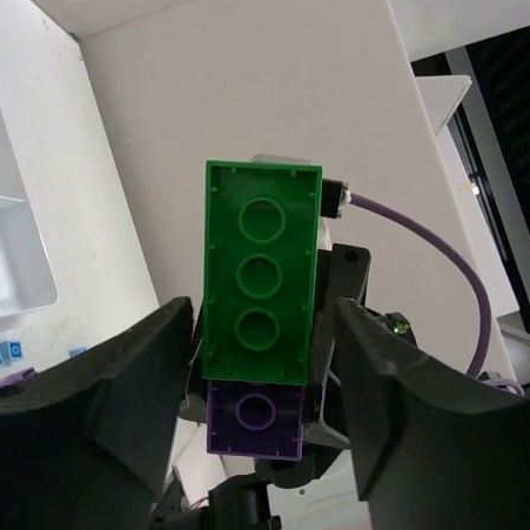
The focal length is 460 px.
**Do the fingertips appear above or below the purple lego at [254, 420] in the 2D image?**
above

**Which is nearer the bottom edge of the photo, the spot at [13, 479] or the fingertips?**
the spot at [13, 479]

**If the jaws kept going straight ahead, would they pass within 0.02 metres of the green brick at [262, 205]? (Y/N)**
N

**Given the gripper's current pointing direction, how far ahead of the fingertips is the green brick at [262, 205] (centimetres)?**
~1.0 centimetres

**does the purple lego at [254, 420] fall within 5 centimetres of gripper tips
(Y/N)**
Y

